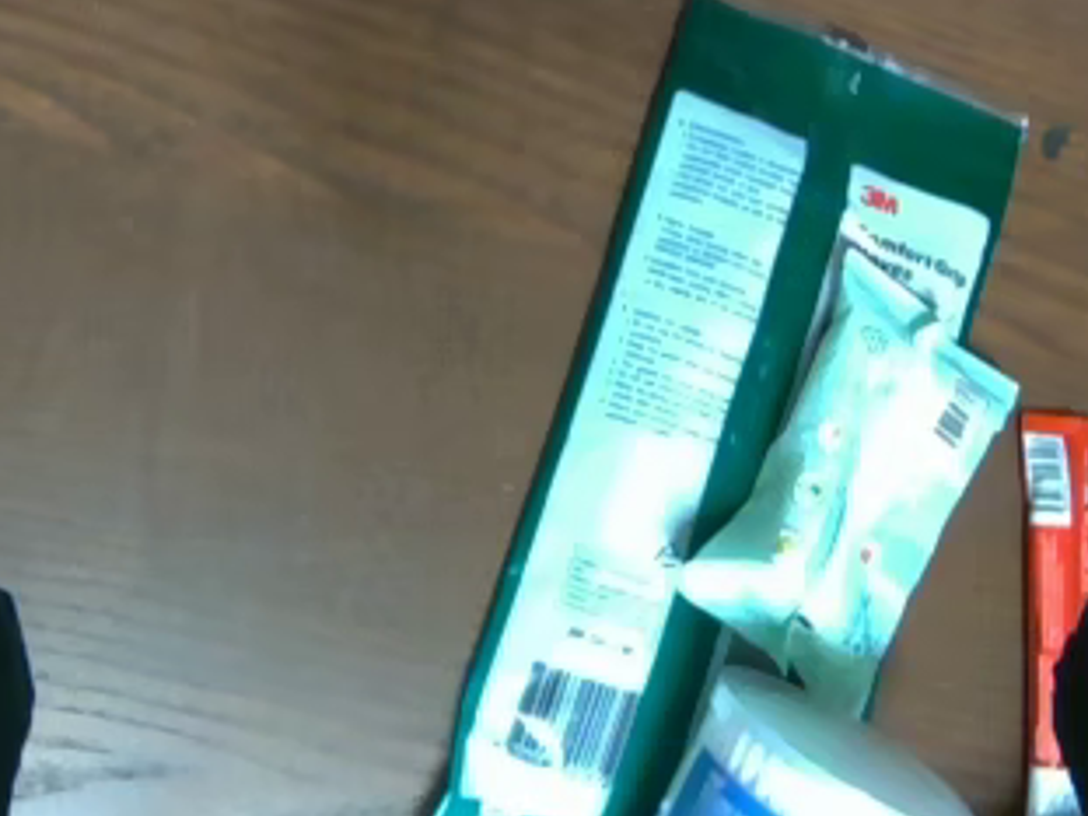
[request] Taking error as where the robot ended minus where it should be, in image x increasing rightward: if it should be at the packet near (809, 569) but ended at the barcode near (575, 709), is the error positive or negative?
[reply] Negative
[request] With x increasing rightward in the image, would sorting the list [the barcode near (575, 709), the packet near (809, 569)] by descending x leave it unchanged?
[reply] No
